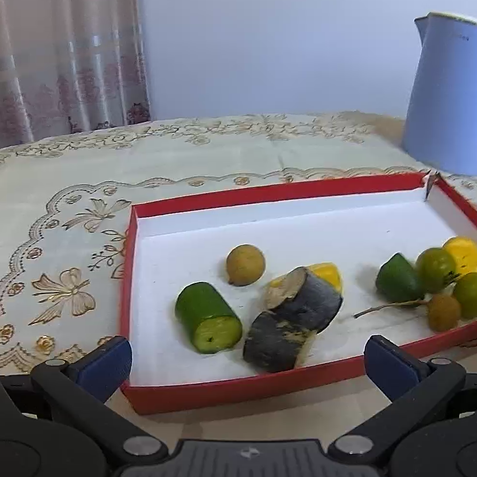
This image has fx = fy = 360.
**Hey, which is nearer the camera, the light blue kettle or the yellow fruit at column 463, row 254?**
the yellow fruit

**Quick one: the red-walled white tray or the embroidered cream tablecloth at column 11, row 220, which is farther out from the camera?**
the embroidered cream tablecloth

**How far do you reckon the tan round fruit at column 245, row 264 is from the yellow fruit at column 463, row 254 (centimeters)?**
18.6 centimeters

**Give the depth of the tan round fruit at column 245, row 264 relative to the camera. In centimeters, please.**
26.3 centimeters

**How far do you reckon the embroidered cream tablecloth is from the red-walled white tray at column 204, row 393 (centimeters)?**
33.6 centimeters

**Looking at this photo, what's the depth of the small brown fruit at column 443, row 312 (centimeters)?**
22.6 centimeters

